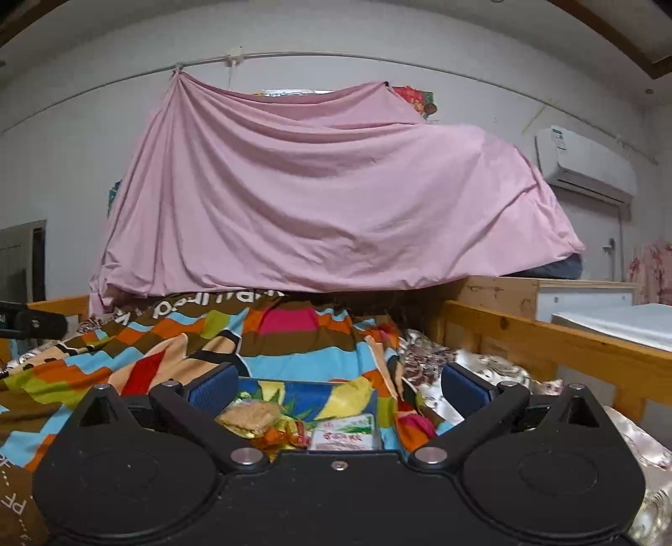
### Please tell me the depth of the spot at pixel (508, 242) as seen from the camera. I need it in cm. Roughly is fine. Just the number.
74

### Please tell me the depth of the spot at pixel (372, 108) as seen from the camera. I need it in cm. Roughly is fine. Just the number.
116

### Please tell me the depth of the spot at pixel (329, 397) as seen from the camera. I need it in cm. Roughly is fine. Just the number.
59

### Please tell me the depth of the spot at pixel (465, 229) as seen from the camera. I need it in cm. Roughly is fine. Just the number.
78

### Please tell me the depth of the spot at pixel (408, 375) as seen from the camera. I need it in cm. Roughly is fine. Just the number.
64

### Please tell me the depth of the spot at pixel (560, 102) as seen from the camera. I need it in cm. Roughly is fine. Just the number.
130

